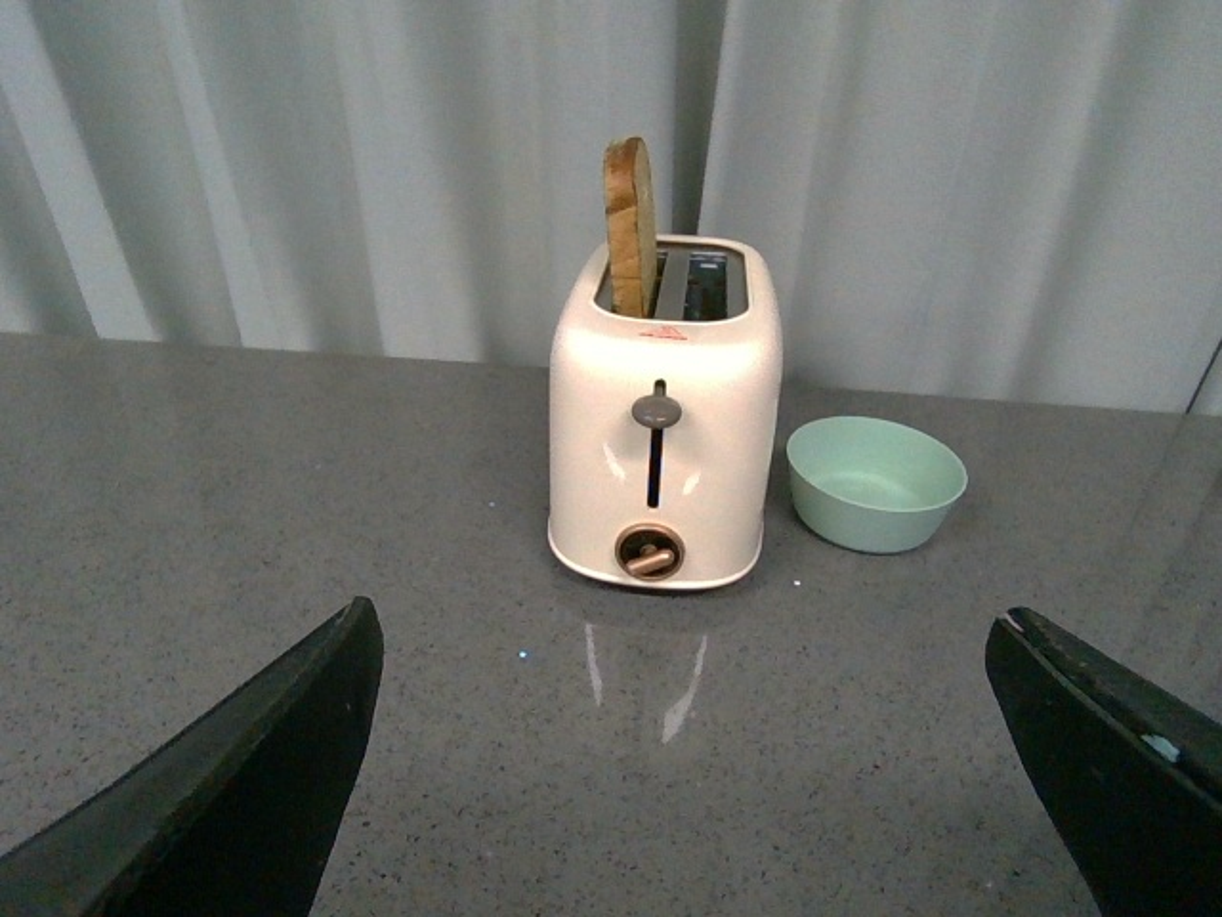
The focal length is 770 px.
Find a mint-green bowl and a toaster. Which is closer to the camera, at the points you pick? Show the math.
Mint-green bowl: at (875, 486), depth: about 57.1 cm
Toaster: at (663, 400), depth: about 37.0 cm
Depths: 37.0 < 57.1
Answer: toaster
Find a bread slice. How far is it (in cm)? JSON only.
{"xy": [625, 161], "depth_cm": 41.1}
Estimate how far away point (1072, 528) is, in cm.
53.4
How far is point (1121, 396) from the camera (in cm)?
69.6
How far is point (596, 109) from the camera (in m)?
0.590
